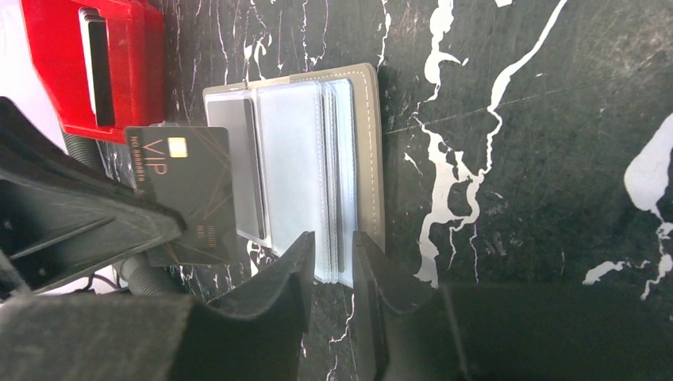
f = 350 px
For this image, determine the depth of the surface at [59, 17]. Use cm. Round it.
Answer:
35 cm or so.
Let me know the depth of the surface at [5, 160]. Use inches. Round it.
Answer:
Looks like 7 in.
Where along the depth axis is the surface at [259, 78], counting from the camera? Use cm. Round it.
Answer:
The surface at [259, 78] sits about 20 cm away.
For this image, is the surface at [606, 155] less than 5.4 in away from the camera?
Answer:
Yep.
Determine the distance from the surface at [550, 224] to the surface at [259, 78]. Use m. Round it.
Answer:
Best guess: 0.17 m.
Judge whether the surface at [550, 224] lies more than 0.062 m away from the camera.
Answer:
Yep.
